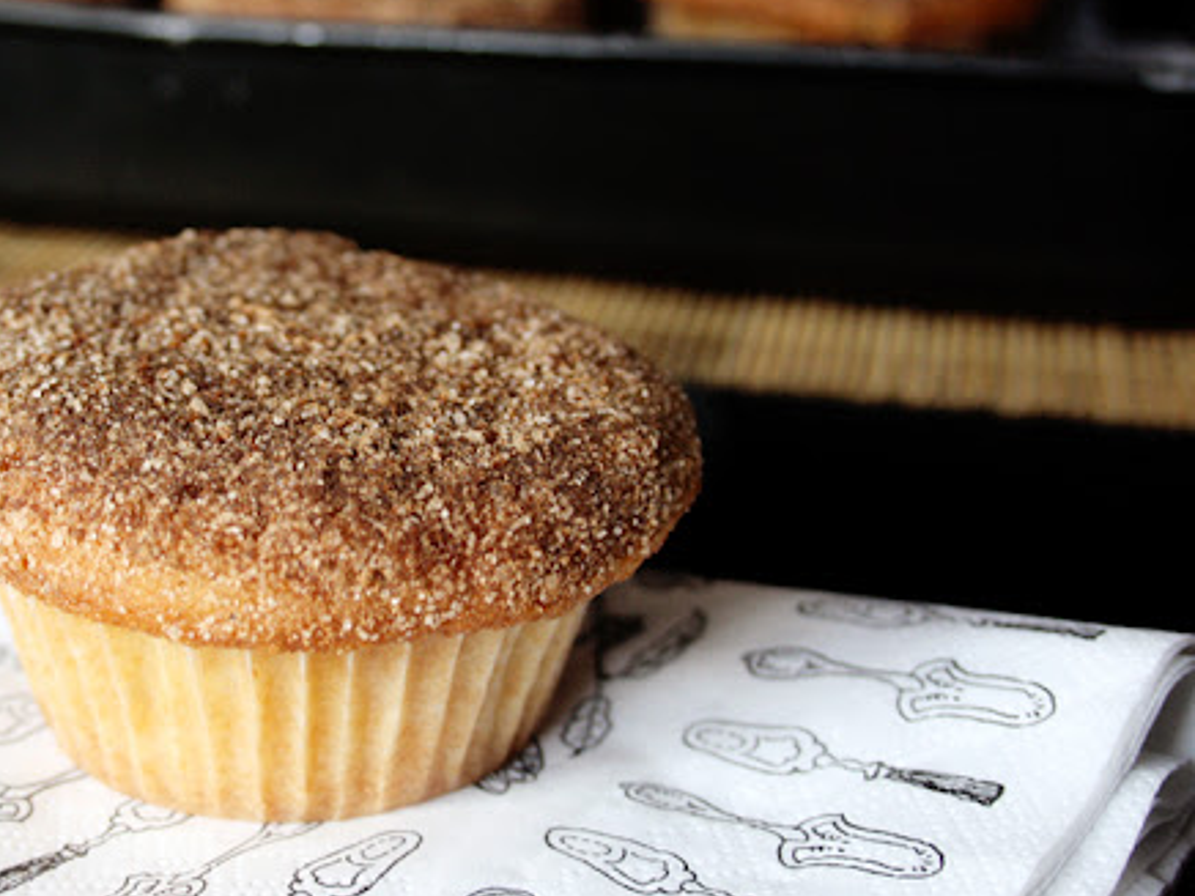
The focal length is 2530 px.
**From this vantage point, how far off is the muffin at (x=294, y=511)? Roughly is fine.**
About 246 mm.

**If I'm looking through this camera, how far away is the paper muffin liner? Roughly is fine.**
About 260 mm.

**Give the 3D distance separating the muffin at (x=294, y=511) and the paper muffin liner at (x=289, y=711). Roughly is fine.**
About 25 mm.

